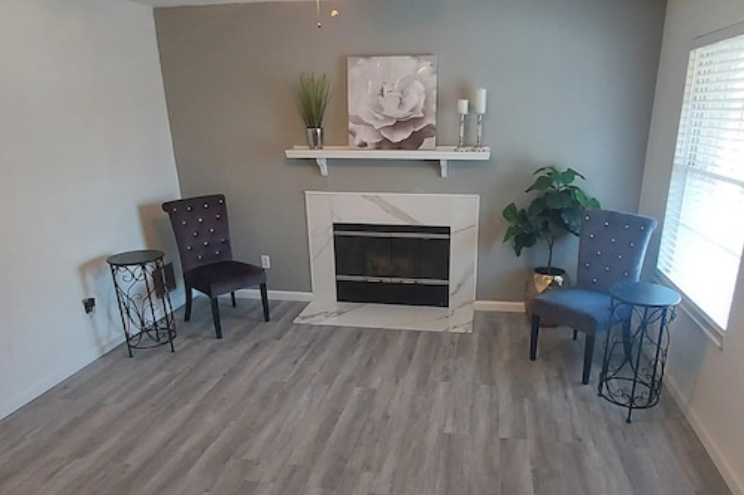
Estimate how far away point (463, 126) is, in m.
3.96
